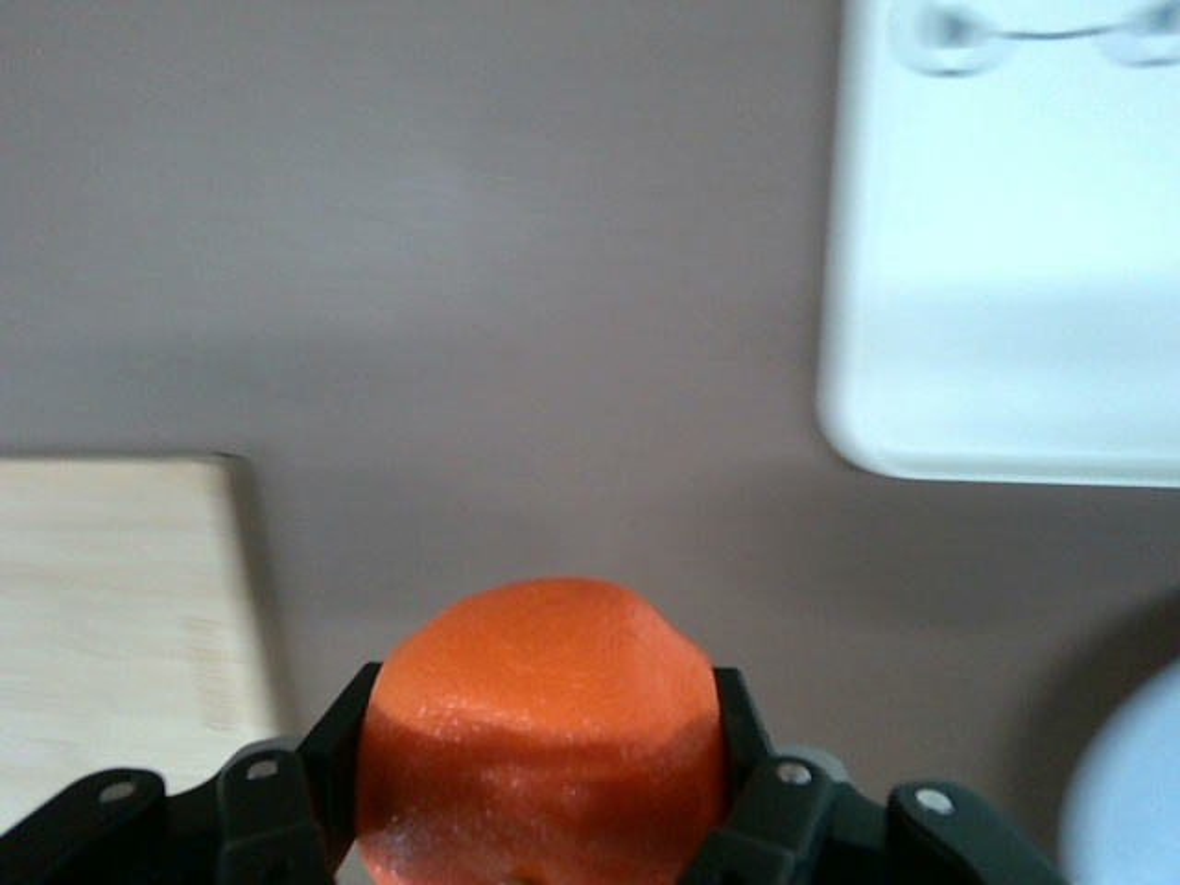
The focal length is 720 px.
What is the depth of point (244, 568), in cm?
36.9
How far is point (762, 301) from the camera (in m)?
0.30
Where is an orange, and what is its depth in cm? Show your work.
Position in the image: (542, 729)
Edge pixels: (362, 731), (719, 731)
Apparent size = 719 - 362 = 357 px
Real size ≈ 6.5 cm
Distance = focal length · real size / apparent size = 720 · 6.5 / 357 = 13.1 cm
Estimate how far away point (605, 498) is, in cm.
33.2
